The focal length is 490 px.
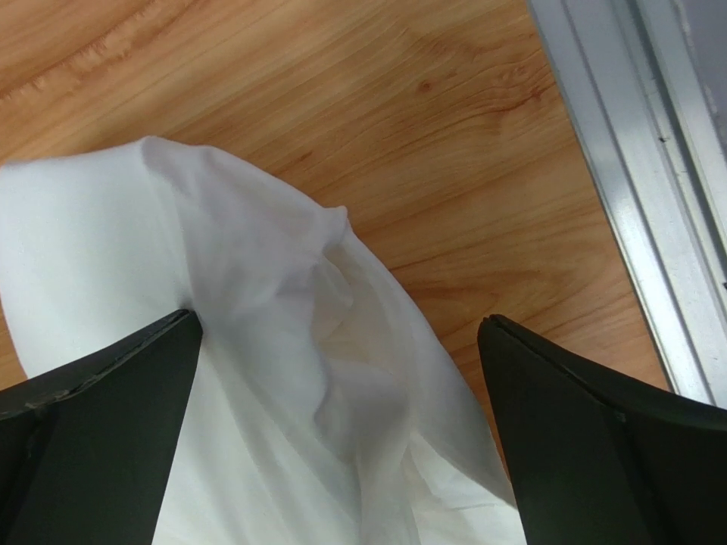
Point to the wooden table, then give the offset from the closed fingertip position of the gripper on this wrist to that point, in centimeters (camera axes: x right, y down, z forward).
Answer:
(257, 91), offset (-2.7, -7.8, 1.4)

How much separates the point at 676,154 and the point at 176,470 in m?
0.183

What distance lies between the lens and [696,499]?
61mm

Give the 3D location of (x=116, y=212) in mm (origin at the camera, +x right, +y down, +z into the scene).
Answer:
(-76, -19, 146)

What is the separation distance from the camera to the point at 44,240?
0.501 ft

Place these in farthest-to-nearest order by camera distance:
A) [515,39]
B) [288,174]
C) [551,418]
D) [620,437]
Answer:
[288,174] > [515,39] > [551,418] > [620,437]

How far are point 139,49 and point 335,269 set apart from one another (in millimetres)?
105

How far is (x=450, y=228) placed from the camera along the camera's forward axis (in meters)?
0.161

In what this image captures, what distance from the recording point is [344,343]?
159mm

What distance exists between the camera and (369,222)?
0.165 meters

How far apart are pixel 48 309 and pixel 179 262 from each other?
5.4 cm

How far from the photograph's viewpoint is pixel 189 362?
14.0 cm

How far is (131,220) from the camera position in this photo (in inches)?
5.74

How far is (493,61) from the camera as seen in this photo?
0.486ft

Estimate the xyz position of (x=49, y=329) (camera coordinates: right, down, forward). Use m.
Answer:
(-0.106, 0.019, 0.159)

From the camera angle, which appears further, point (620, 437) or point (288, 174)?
point (288, 174)

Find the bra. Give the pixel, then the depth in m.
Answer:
[201,273], 0.143 m

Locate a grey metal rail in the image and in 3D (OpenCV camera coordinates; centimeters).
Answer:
(656, 169), at (8.6, -3.0, 14.7)

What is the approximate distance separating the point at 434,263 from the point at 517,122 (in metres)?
0.051

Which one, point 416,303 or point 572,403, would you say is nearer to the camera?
point 572,403
